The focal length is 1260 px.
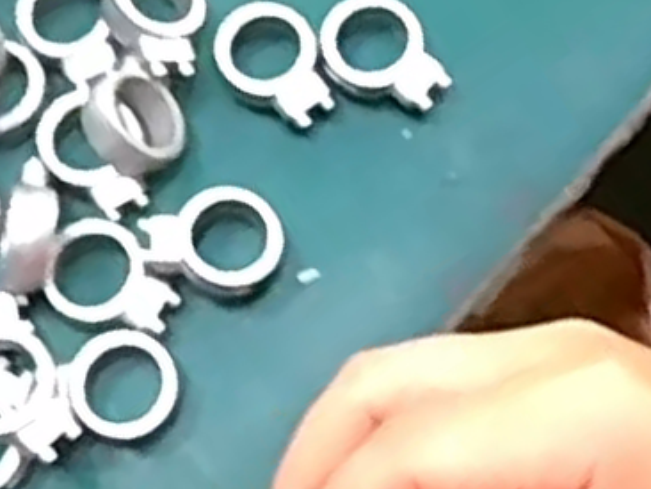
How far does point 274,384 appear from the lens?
0.311 metres

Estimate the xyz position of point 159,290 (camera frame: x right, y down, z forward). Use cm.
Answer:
(-4.1, 1.1, 30.9)

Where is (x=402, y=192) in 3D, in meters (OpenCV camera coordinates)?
(0.020, -0.013, 0.325)

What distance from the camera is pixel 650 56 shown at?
0.336 metres

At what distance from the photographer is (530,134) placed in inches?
12.91

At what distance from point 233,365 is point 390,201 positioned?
5.8cm

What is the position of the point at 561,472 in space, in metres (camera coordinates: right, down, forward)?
(0.044, 0.042, 0.235)

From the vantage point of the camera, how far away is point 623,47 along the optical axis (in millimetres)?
337

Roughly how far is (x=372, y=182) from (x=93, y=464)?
10.0cm

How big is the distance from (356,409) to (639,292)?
320 mm

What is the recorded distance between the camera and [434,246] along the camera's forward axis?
0.322 metres

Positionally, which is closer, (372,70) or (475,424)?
(475,424)

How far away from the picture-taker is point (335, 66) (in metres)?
0.325

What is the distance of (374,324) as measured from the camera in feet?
1.037

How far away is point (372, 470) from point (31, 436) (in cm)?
9.0

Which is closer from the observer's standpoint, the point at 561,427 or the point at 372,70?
the point at 561,427

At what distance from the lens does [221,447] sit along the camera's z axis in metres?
0.307

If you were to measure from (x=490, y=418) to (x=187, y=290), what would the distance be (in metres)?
0.102

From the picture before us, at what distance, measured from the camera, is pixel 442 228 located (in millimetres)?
323

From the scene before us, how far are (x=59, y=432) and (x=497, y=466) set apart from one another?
108mm

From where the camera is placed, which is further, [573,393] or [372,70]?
[372,70]
